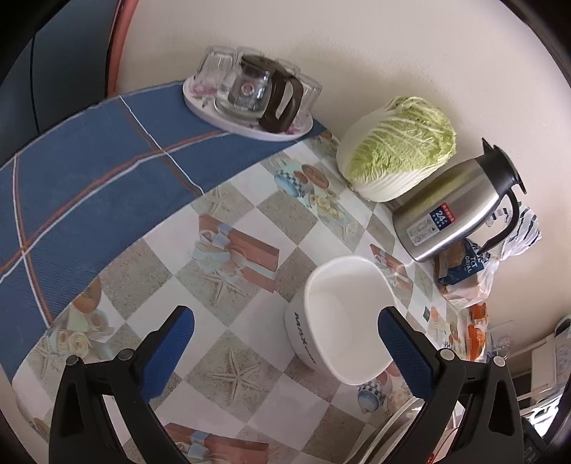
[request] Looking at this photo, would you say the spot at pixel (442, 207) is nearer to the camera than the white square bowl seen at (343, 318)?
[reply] No.
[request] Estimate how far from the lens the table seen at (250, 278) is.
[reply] 8.3 inches.
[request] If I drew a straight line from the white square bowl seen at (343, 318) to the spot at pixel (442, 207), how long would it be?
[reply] 10.2 inches.
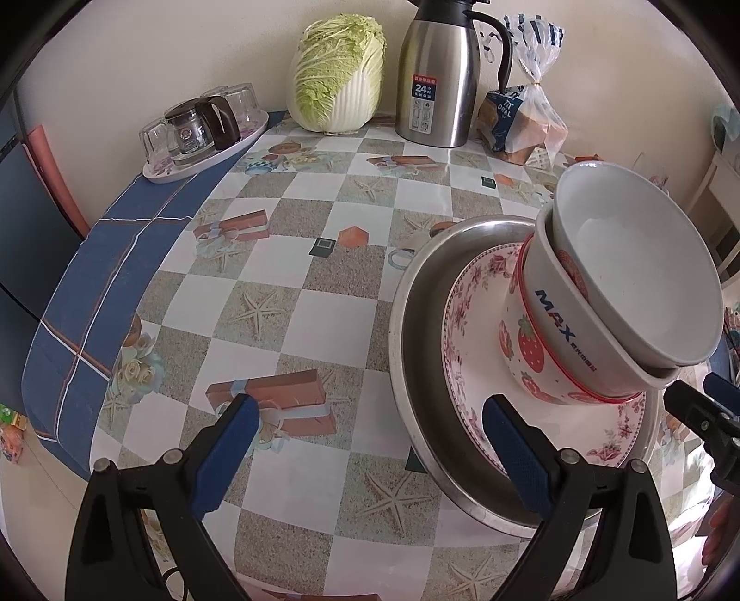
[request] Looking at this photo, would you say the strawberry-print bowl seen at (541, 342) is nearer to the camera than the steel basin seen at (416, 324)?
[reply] Yes.
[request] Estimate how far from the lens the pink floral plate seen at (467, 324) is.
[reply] 7.1 inches.
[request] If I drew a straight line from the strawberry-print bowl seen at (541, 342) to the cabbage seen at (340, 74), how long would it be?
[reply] 16.0 inches.
